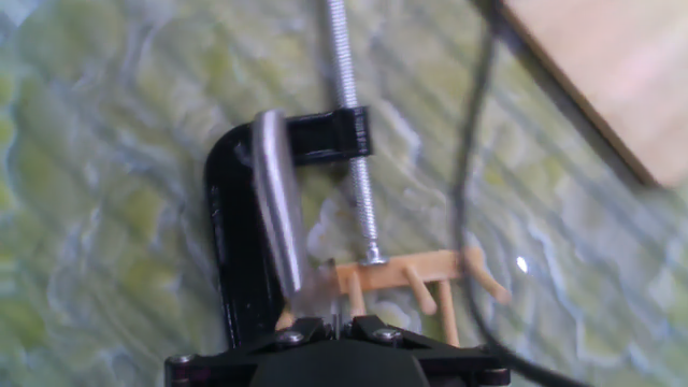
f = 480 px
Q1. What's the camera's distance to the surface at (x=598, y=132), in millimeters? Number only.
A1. 390

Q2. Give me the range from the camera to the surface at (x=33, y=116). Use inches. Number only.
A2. 15.1

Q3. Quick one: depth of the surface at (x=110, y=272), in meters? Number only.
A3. 0.391

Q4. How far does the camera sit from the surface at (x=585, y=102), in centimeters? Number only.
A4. 37.7

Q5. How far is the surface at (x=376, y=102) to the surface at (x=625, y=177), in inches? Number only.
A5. 8.2

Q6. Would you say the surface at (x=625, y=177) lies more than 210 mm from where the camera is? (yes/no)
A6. Yes.

